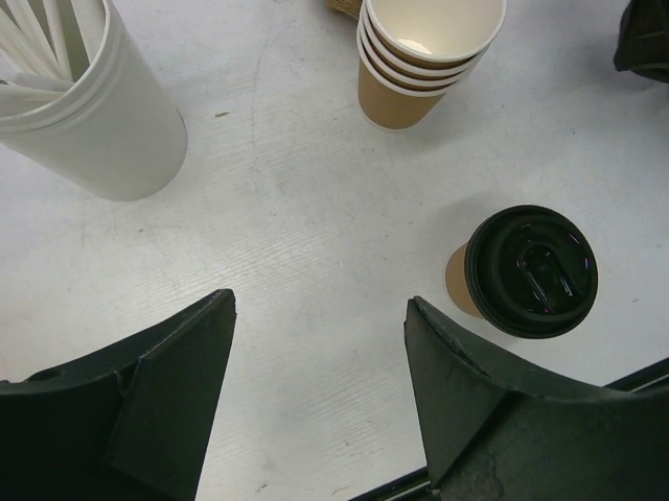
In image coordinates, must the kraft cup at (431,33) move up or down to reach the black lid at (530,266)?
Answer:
down
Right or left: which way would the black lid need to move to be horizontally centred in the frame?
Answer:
left
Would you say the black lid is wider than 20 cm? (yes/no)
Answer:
no
